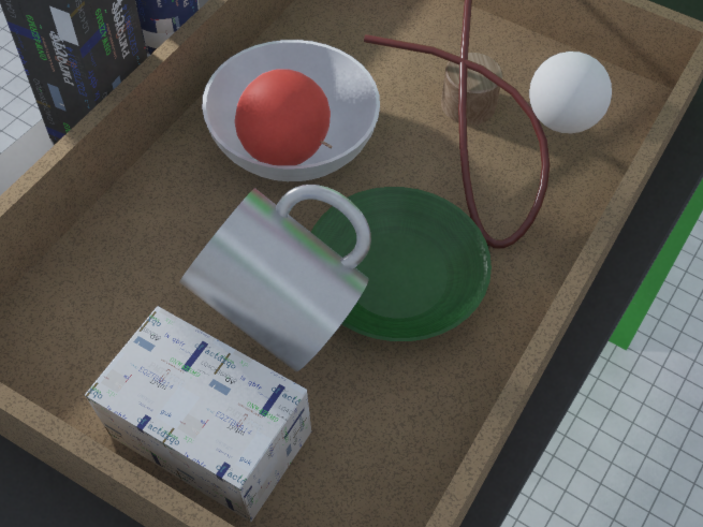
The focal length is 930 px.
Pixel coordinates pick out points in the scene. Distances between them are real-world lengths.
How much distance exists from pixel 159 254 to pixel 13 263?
0.109m

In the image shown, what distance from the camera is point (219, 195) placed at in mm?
787

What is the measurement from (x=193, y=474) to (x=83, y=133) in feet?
0.936

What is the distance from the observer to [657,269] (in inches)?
57.25

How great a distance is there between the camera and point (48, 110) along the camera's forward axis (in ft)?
2.577

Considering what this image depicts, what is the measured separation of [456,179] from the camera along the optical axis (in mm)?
802

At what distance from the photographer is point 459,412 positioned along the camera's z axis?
0.679 metres

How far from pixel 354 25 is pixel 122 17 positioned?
0.256m

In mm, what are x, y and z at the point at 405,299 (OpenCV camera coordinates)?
(42, 29, 728)

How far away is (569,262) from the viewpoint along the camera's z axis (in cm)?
75.6

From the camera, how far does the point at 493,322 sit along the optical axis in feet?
2.370

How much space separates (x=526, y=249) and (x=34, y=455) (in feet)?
1.335

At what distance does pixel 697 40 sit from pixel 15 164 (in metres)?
0.605

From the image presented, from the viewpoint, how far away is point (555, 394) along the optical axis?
0.691 meters

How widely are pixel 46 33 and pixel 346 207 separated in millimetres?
272

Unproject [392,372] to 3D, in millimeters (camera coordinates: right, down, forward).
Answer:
(31, 82, 696)

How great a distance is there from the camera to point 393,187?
0.765 m

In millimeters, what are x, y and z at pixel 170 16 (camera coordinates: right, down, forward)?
(-153, -208, 790)
